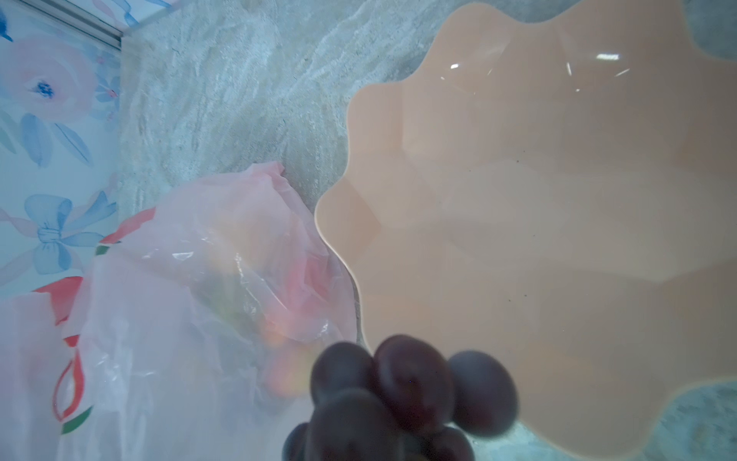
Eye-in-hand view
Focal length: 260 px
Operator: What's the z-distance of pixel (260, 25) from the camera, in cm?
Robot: 34.5 cm
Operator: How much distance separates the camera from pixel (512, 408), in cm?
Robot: 6.8 cm
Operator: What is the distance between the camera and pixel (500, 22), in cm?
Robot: 18.7 cm
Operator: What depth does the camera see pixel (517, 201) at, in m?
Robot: 0.210 m
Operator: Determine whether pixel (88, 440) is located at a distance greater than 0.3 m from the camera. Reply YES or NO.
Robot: NO
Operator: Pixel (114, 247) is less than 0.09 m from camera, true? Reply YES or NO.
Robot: NO
